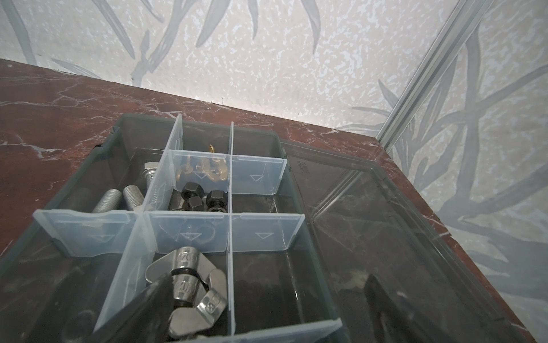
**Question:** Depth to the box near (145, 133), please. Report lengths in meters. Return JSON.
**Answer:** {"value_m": 0.249}

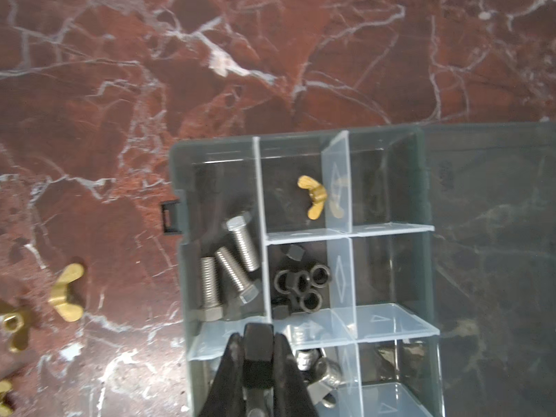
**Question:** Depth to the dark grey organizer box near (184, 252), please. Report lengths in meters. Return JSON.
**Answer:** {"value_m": 0.174}

